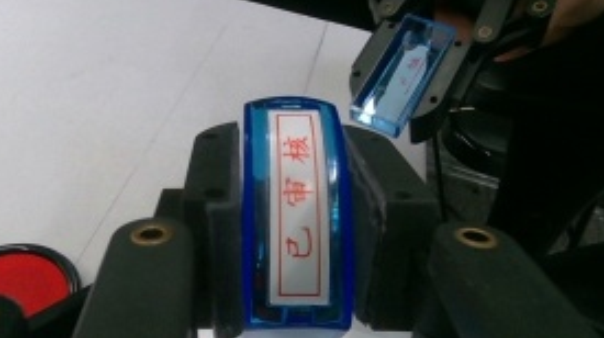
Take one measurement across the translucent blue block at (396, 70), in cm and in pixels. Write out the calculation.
Physical size ≈ 2.2 cm
Edges: (380, 60), (425, 87)
Apparent size = √((425 − 380)² + (87 − 60)²) = 52 px
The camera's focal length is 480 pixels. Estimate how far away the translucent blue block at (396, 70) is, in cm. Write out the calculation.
Distance = focal length × physical size ÷ apparent size = 480 × 2.2 ÷ 52 = 20.3 cm
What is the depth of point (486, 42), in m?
0.19
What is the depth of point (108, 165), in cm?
31.7
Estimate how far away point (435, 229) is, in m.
0.08
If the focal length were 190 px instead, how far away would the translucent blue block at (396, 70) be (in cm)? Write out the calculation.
Distance = focal length × physical size ÷ apparent size = 190 × 2.2 ÷ 52 = 8.0 cm
